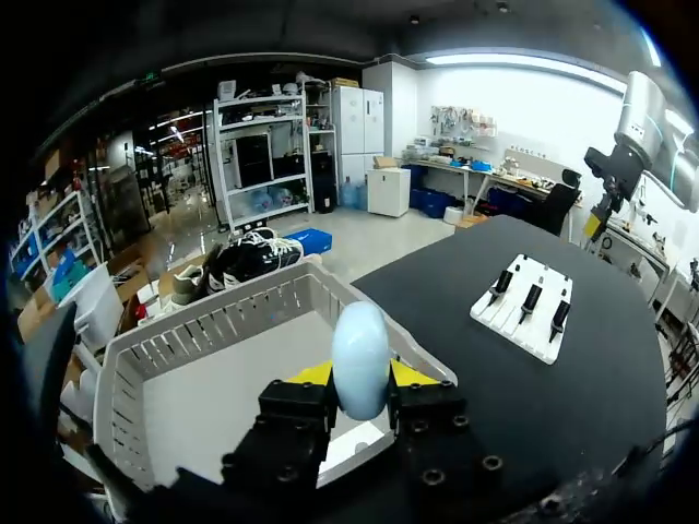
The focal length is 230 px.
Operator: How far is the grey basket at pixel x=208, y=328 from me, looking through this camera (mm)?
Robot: 243 millimetres
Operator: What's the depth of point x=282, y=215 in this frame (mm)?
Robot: 3113 millimetres
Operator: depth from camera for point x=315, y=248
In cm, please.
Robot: 138.5 centimetres
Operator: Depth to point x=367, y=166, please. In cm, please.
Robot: 327.5 centimetres
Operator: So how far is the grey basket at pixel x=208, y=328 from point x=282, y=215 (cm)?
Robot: 317.7 centimetres
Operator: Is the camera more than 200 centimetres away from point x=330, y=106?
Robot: Yes
